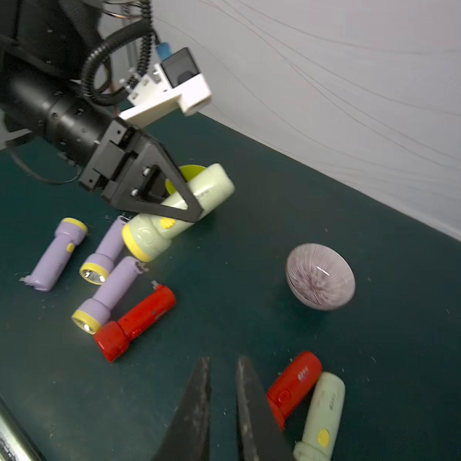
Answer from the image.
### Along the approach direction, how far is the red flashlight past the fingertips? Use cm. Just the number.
16.0

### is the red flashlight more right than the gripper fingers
Yes.

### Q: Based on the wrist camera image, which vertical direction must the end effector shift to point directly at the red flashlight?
down

